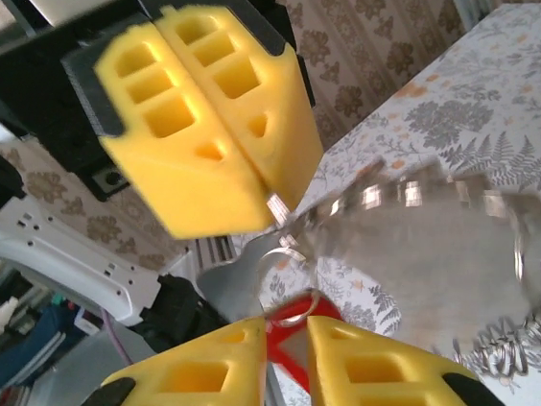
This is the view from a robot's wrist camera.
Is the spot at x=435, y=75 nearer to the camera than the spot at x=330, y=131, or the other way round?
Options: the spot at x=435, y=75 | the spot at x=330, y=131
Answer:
the spot at x=435, y=75
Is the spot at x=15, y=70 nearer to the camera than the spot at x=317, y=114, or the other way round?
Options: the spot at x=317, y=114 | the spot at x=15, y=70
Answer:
the spot at x=15, y=70
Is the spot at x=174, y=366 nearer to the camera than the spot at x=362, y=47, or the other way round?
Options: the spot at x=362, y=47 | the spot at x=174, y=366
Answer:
the spot at x=174, y=366
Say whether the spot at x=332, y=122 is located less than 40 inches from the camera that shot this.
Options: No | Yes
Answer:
Yes
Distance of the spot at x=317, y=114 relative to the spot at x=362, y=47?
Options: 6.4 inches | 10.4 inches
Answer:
6.4 inches
